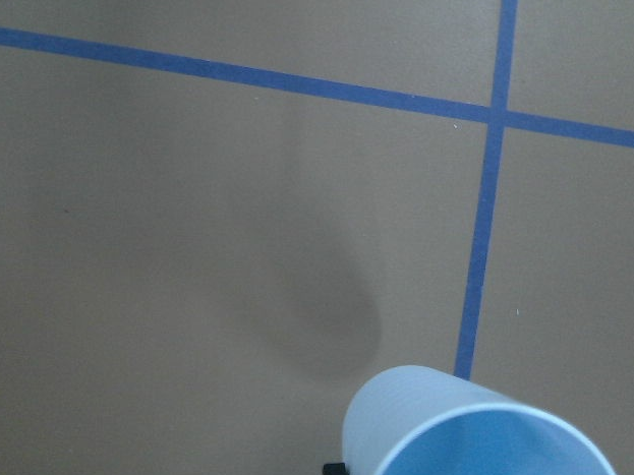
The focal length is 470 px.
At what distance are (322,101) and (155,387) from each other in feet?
0.61

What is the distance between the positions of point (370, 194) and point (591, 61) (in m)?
0.16

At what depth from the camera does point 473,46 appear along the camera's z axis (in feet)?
0.91

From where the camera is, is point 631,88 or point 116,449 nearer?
point 116,449

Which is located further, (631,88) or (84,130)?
(631,88)

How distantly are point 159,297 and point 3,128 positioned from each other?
0.13 meters

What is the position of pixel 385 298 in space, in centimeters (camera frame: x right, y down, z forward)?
(3.9, 3.5, 27.0)

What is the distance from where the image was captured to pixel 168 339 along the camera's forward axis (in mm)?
262

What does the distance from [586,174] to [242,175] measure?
20.2cm

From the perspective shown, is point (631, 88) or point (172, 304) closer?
point (172, 304)

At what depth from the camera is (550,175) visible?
27.9cm

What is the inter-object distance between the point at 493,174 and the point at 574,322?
3.93 inches

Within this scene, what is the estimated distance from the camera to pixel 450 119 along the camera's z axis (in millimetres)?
276

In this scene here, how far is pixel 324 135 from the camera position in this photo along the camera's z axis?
271mm

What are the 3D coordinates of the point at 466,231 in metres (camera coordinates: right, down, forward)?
(0.087, -0.004, 0.275)

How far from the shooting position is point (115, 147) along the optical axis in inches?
10.35

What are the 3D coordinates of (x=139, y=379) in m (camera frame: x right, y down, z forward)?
(-0.098, 0.079, 0.260)

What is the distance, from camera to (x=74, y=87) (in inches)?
10.33

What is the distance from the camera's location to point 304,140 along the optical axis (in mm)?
270

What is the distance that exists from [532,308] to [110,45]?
0.934 feet

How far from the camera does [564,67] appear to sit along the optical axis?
0.28 meters
